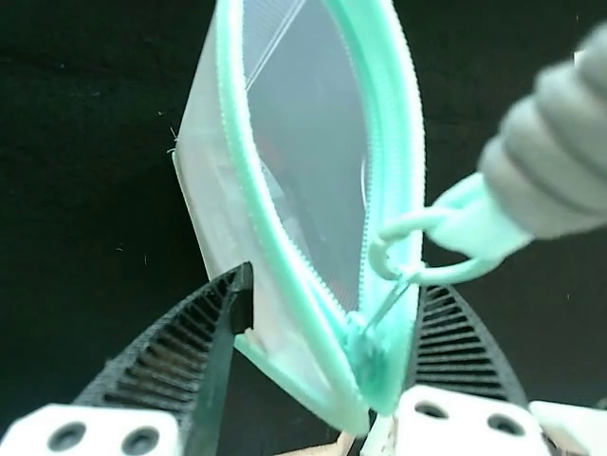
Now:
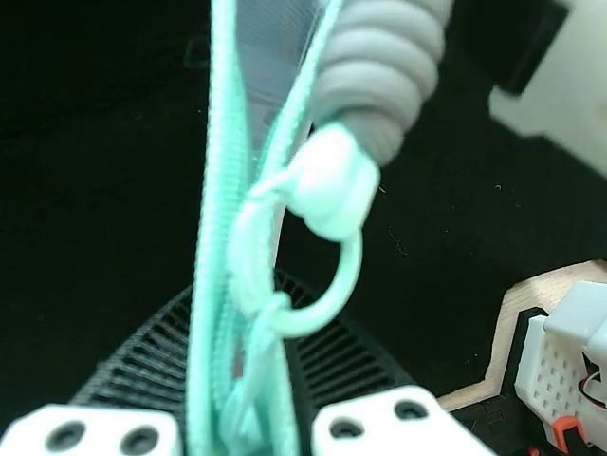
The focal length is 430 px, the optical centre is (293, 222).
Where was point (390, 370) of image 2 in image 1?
on the gripper
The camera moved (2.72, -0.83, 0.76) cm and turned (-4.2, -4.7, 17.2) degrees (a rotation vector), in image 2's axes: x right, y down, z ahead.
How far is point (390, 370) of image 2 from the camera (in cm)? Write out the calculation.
Match in image 1: it moves with the camera, so can't triangulate
Estimated depth ≈ 9.0 cm
